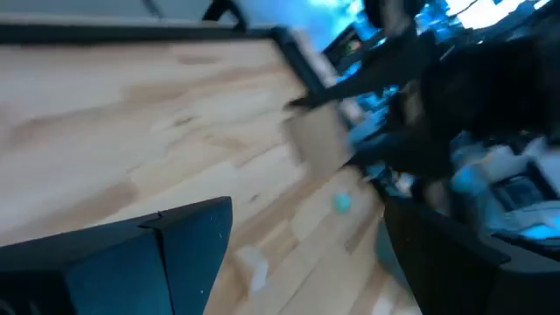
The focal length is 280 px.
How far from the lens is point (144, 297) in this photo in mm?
54

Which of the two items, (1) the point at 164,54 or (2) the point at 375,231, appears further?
(2) the point at 375,231

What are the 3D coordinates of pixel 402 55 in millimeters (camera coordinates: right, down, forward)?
(70, -61, 164)

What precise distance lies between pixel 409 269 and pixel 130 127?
0.379 metres

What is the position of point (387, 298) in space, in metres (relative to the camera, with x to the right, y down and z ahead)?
(0.198, 0.262, 0.533)

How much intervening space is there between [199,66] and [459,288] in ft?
1.694

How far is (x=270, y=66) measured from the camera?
653 millimetres

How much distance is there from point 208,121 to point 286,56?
0.344 metres

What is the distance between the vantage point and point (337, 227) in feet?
1.762

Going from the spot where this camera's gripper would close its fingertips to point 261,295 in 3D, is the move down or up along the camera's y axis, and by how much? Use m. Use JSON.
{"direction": "down", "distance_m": 0.161}

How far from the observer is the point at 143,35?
44.9 cm

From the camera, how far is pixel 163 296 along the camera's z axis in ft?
0.198

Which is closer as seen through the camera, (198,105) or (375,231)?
(198,105)

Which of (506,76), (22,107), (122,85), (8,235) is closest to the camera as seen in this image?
(506,76)

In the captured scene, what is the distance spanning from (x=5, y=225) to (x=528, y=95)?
1.348ft

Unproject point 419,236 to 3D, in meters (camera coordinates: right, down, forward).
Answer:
(0.041, 0.023, 0.084)

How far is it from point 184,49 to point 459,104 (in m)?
0.463

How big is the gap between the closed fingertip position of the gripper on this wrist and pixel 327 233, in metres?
0.427

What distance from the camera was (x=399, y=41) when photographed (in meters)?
0.170

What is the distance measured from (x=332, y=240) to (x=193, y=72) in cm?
38.7

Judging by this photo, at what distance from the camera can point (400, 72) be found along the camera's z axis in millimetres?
166

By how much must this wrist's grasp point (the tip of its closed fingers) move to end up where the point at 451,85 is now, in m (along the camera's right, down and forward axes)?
(0.093, -0.065, 0.061)

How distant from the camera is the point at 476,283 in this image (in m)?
0.063

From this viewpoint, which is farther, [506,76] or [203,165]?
[203,165]

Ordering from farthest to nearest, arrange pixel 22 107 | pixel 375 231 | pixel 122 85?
pixel 375 231 > pixel 122 85 > pixel 22 107

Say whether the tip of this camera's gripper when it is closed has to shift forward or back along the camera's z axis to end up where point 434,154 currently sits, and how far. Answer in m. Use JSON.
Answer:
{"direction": "forward", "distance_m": 0.069}

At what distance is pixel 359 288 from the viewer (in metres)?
0.499
